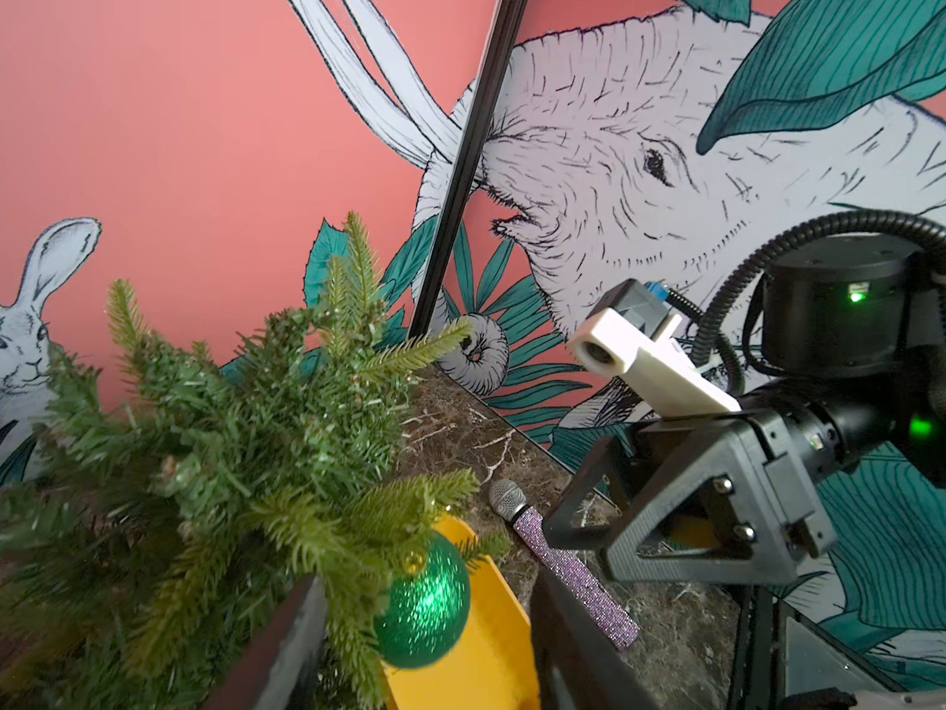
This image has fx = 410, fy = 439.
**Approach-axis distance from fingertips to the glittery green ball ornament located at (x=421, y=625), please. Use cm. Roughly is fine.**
Around 4cm forward.

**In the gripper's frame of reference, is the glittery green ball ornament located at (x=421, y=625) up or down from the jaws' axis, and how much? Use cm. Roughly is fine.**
Go 8cm down.

